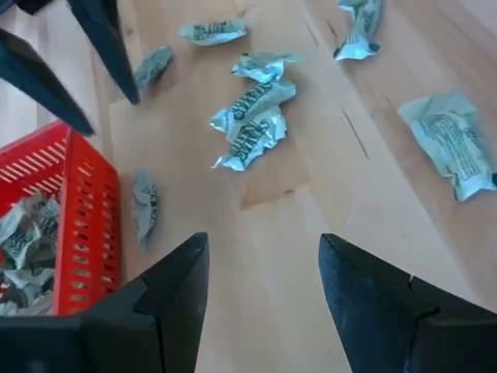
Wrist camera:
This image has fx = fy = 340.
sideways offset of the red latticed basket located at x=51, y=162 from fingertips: 137 mm to the left
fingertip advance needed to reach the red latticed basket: 126 mm
